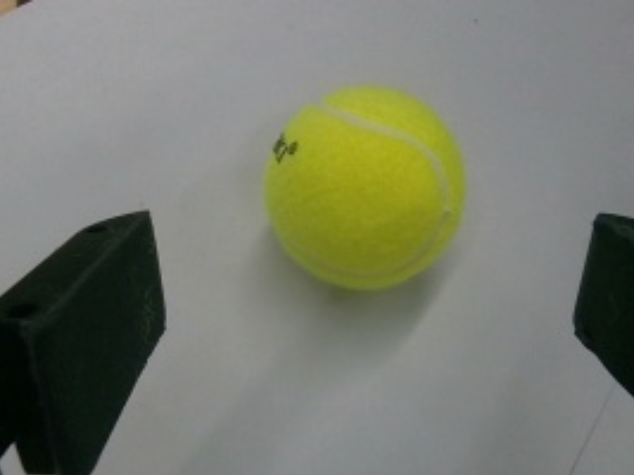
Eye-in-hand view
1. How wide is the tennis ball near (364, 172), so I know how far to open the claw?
6.3 cm
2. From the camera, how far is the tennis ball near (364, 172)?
14.5 cm
